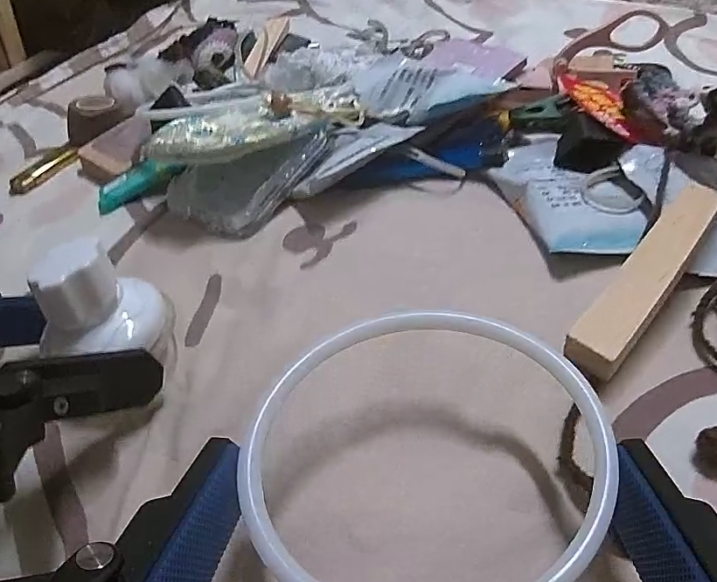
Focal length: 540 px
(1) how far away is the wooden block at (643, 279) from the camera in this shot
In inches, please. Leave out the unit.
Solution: 6.2
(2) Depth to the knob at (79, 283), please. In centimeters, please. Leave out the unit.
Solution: 15.1
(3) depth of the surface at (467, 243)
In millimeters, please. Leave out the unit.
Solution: 210
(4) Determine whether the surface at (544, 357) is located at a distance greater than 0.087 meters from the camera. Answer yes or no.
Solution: Yes.
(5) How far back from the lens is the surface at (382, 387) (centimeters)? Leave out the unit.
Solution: 16.0
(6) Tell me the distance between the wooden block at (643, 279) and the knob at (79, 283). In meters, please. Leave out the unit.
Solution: 0.177
